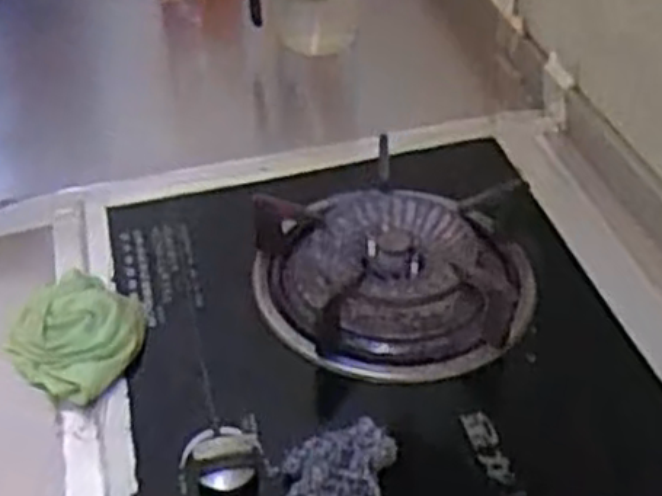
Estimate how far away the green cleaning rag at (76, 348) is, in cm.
71.5
